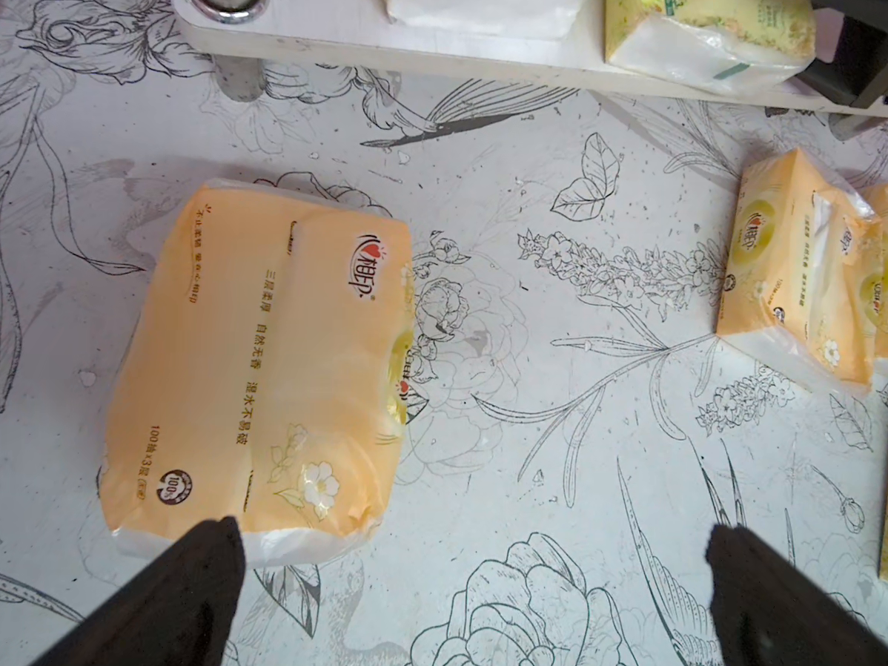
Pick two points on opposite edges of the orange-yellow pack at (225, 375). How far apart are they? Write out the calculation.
Actual span ≈ 10.7 cm
Endpoints: (125, 358), (406, 406)
Span in pixels = √((406 − 125)² + (406 − 358)²) = 285 px
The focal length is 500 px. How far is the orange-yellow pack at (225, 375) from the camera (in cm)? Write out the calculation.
Distance = focal length × actual span / span in pixels = 500 × 10.7 / 285 = 18.8 cm
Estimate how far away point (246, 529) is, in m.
0.182
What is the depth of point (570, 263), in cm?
30.2
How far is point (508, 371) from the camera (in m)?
0.274
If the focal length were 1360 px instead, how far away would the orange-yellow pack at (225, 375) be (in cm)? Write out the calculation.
Distance = focal length × actual span / span in pixels = 1360 × 10.7 / 285 = 51.1 cm
